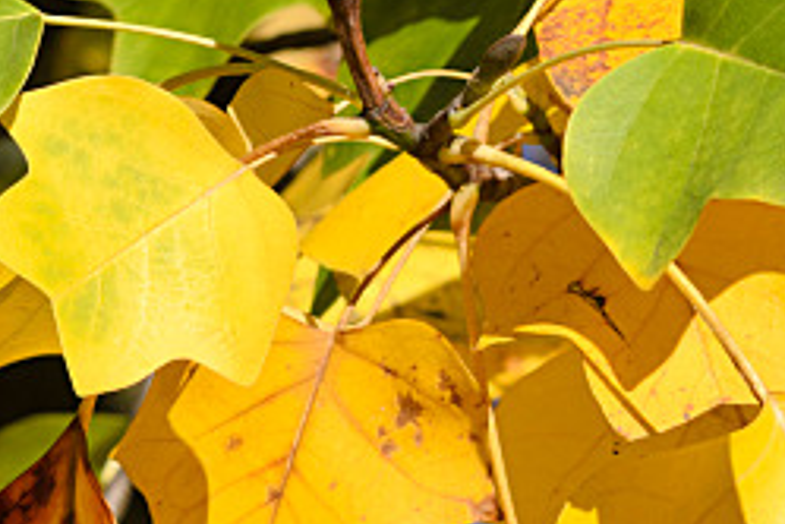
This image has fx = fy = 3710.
The green leaf @ (770, 45) has a depth from the camera of 48 cm.
The camera is separated from the yellow-green leaf @ (143, 235) by 48 cm.
The real-world length of the yellow-green leaf @ (143, 235) comes to approximately 5 cm.
